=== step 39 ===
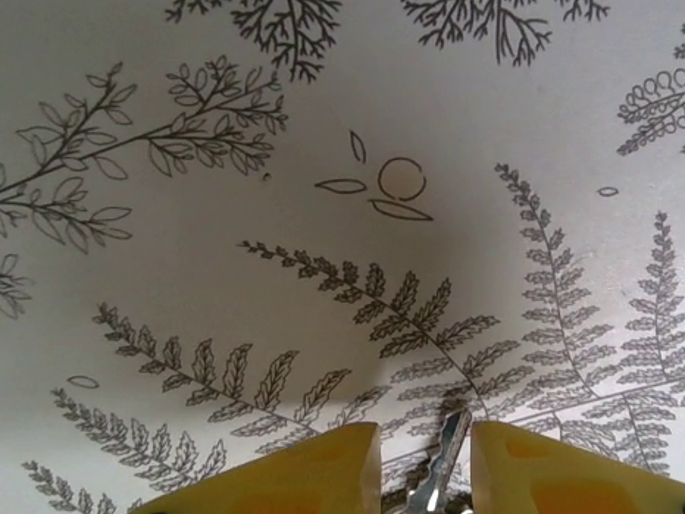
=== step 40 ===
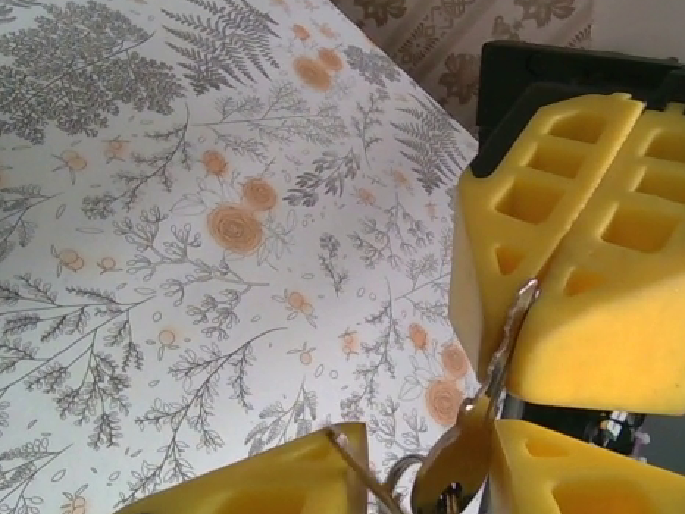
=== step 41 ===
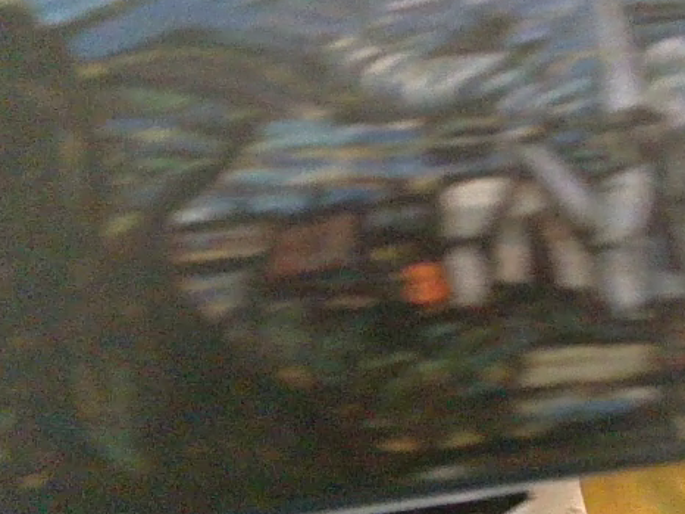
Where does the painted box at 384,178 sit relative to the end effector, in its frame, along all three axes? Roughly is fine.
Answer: left: 0 inches; up: 2 inches; back: 1 inch
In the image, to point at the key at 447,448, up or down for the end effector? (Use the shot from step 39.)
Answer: down
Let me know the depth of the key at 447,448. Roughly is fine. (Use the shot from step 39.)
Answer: 4 inches
